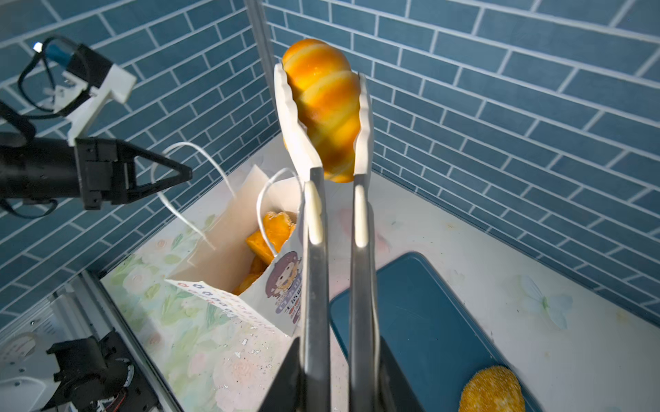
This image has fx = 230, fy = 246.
[request] Along the viewing direction, how far away is the point at 522,163?
[reply] Around 46.8 cm
[request] Is the point at 595,204 further back in the scene than the point at 276,24?
[reply] Nope
[request] Find the real distance, not the image one, between the point at 488,279 and the point at 276,24.
[reply] Around 81.5 cm
